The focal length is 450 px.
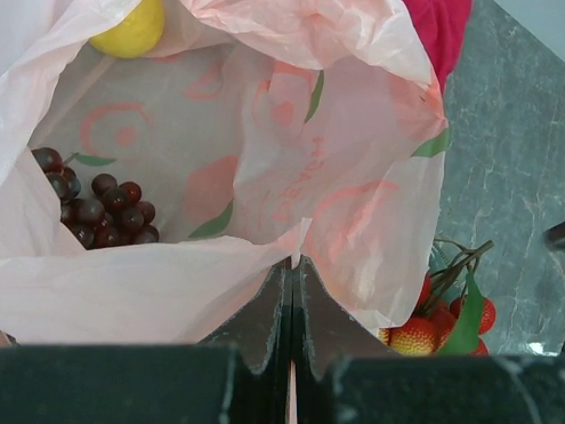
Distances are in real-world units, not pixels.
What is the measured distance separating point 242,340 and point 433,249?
0.404m

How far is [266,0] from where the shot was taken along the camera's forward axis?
0.260 meters

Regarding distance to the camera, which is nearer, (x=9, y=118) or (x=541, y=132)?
(x=9, y=118)

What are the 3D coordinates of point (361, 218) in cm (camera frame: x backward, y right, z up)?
(-30.8, 5.4, -0.5)

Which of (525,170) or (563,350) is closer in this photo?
(563,350)

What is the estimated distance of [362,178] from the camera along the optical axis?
328 mm

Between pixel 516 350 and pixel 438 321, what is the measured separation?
0.172 meters

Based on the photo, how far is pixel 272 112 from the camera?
381 millimetres

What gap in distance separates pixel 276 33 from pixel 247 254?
16.3cm

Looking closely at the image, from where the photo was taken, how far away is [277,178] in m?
0.353

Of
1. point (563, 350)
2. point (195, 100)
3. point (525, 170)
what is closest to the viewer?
point (195, 100)

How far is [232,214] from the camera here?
386 mm

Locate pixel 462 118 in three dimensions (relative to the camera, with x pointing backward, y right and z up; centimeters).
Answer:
(-52.9, 21.7, 11.3)

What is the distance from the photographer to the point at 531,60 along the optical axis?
0.594 m

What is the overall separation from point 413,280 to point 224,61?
0.291 m

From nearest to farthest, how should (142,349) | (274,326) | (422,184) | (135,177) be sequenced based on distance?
(142,349)
(274,326)
(422,184)
(135,177)

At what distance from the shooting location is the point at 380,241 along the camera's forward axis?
0.300 meters

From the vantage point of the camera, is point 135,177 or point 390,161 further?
point 135,177

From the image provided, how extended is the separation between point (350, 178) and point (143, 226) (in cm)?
17.0

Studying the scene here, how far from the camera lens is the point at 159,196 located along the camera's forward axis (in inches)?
15.79

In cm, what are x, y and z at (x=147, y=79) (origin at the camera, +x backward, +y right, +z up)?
(-43.2, -12.9, 12.7)

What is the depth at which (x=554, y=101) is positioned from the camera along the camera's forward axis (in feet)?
1.913

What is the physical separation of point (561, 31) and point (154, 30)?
1.829 ft
